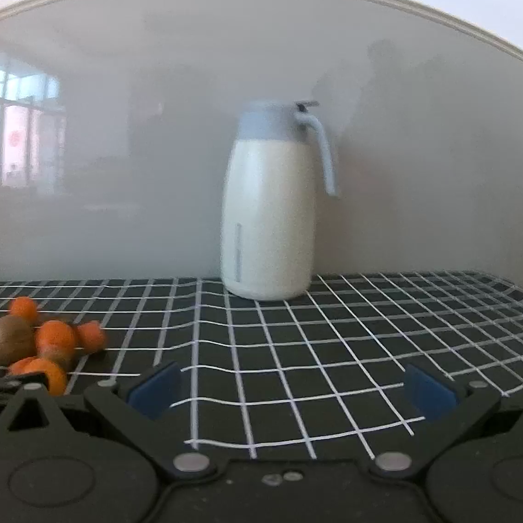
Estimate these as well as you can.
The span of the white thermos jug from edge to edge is 0.120 m.
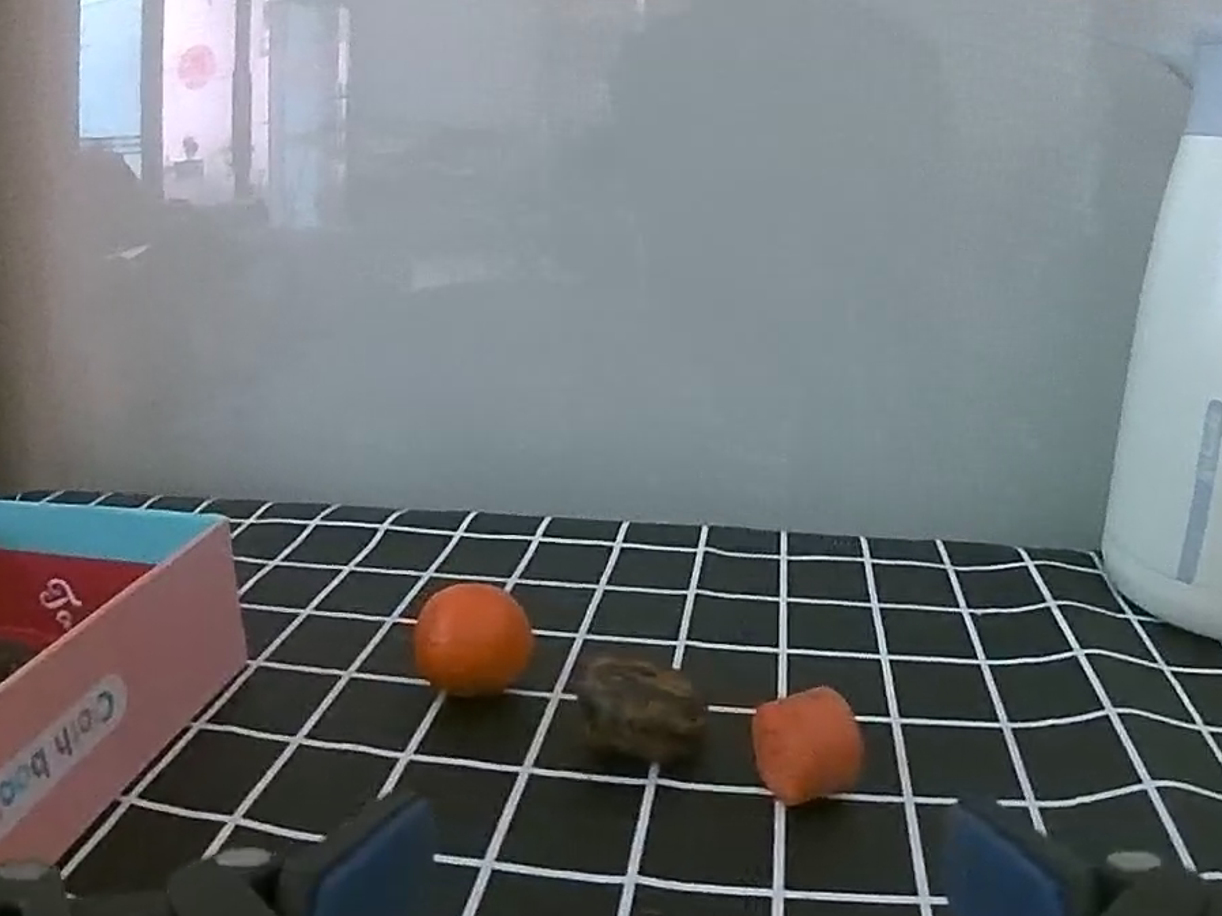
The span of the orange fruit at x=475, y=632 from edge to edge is 0.040 m.
